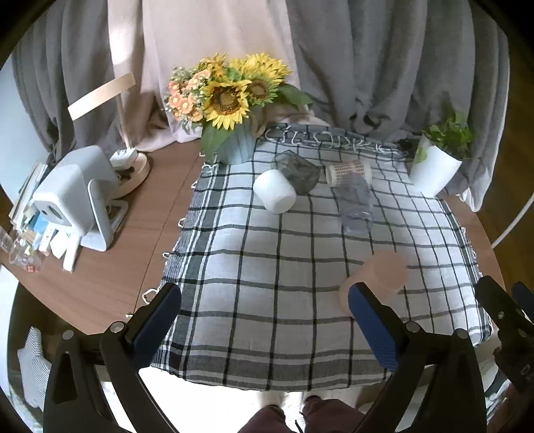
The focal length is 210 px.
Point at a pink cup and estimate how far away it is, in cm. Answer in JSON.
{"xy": [384, 272], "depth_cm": 21.0}
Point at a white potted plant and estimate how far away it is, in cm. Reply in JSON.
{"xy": [434, 175], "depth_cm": 39.6}
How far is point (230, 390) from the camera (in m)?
0.214
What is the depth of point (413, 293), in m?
0.291
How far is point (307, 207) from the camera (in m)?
0.415
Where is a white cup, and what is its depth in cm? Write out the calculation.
Pixel: (275, 191)
Endpoints: (262, 173), (288, 210)
Apparent span = sqrt((288 - 262)^2 + (210 - 173)^2) = 45 px
True span: about 8.4 cm
Depth = focal length * true span / apparent span = 210 * 8.4 / 45 = 39.2 cm
